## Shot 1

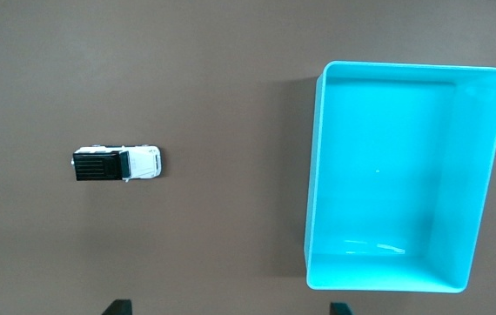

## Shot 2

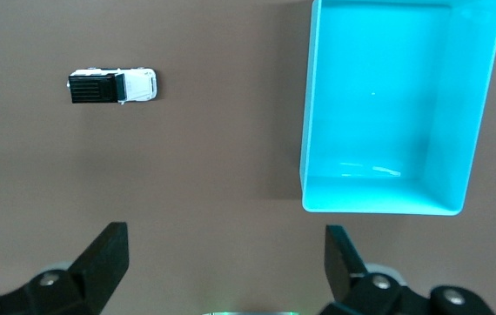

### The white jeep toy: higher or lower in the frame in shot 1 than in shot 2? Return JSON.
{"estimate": "lower"}

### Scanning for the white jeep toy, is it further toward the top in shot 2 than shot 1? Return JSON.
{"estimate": "yes"}

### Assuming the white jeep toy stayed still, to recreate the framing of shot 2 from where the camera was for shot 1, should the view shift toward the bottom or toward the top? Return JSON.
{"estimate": "toward the bottom"}

